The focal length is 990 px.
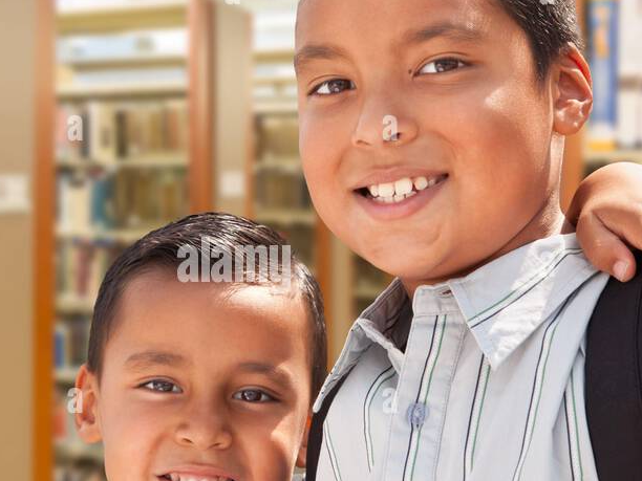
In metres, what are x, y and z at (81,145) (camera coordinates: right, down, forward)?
(-1.07, -0.43, 4.39)

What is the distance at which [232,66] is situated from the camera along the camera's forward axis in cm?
417

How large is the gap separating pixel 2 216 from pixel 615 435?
7.63 feet

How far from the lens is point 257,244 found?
2.85ft

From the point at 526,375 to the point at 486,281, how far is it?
7 cm

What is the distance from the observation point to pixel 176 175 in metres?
4.34

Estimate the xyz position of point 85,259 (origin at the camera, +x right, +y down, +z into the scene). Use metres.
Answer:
(-1.03, 0.08, 4.28)

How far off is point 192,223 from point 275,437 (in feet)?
0.72

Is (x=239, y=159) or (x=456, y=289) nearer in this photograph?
(x=456, y=289)

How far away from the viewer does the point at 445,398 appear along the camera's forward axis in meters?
0.67

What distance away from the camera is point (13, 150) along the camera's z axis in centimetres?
268

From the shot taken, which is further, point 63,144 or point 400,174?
point 63,144

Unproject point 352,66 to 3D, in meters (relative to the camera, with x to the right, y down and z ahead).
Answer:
(0.02, -0.11, 0.66)

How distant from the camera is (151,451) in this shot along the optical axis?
2.52ft

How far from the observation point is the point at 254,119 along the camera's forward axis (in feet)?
16.7

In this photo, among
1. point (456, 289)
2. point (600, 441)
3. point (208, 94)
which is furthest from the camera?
point (208, 94)

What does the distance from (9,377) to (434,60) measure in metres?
2.27

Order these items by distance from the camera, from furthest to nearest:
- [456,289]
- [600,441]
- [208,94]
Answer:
1. [208,94]
2. [456,289]
3. [600,441]

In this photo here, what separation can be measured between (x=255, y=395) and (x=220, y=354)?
0.15ft

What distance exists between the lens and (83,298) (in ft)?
13.7

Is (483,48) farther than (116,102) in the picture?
No

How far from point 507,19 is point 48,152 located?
235 centimetres

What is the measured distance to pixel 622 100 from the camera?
2.27 metres
